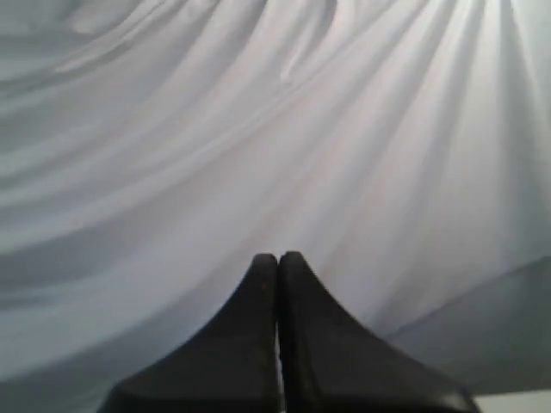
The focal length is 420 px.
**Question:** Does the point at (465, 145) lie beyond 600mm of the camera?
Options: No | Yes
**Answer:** Yes

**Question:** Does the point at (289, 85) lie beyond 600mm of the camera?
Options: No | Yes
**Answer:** Yes

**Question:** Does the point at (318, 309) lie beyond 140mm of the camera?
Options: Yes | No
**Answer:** No

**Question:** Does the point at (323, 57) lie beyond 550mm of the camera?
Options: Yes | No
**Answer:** Yes

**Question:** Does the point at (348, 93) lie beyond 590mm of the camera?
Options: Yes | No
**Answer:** Yes

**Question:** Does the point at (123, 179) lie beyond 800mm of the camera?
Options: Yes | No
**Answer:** Yes

